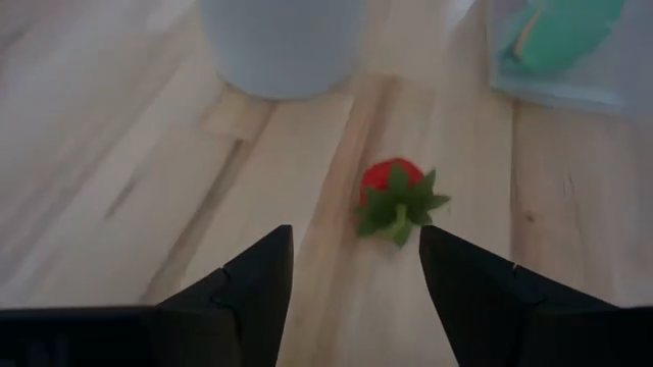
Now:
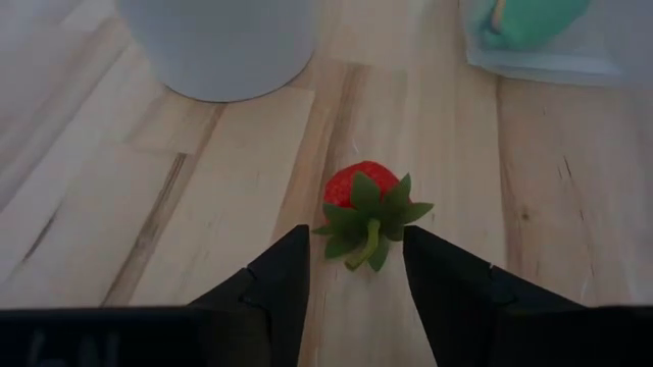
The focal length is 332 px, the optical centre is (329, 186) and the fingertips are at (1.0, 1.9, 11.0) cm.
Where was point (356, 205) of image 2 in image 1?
[390, 191]
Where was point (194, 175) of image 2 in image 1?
[249, 160]
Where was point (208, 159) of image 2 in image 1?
[262, 147]
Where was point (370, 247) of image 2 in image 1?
[398, 225]
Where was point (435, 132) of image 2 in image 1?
[456, 140]
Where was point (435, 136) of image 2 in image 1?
[456, 143]
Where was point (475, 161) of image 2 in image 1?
[490, 168]
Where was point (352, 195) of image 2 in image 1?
[387, 182]
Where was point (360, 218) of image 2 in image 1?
[391, 203]
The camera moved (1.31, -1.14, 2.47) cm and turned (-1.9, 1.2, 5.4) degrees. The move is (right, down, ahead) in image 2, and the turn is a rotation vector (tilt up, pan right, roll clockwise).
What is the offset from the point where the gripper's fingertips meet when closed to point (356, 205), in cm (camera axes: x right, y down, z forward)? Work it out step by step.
In image 1: (390, 191)
Lens distortion: small
Without the rotation = (390, 191) rotated by (1.9, -1.2, -5.4) degrees = (383, 175)
Shift in y = 175 - 205 = -30 px
Pixels from centre = 175 - 186 = -11 px
Depth = (focal length * move down - pixels from centre * move ahead) / shift = (332 * (-1.14) - (-11) * 2.47) / (-30) = (-378.48 - (-27.17)) / (-30) = -351.31 / (-30) = 11.7 cm
Right of the camera = (x - centre x) * depth / focal length = (356 - 329) * 11.7 / 332 = 1.0 cm
Down from the camera = (y - centre y) * depth / focal length = (205 - 186) * 11.7 / 332 = 0.7 cm
From the fingertips = (right, down, depth) - fingertips = (1.0, 0.7, 11.7) - (1.0, 1.9, 11.0) = (0.0, -1.2, 0.7) cm
Between the fingers? maybe
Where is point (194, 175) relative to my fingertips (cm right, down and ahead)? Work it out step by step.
In image 1: (249, 160)
Lens distortion: small
Without the rotation = (249, 160) rotated by (1.9, -1.2, -5.4) degrees = (239, 157)
Shift in x = 239 - 194 = 45 px
Pixels from centre = 239 - 329 = -90 px
Depth = (focal length * move right - pixels from centre * move ahead) / shift = (332 * 1.31 - (-90) * 2.47) / 45 = (434.92 - (-222.3)) / 45 = 657.22 / 45 = 14.6 cm
Right of the camera = (x - centre x) * depth / focal length = (194 - 329) * 14.6 / 332 = -5.9 cm
Down from the camera = (y - centre y) * depth / focal length = (175 - 186) * 14.6 / 332 = -0.5 cm
From the fingertips = (right, down, depth) - fingertips = (-5.9, -0.5, 14.6) - (1.0, 1.9, 11.0) = (-6.9, -2.4, 3.6) cm
Between the fingers? no
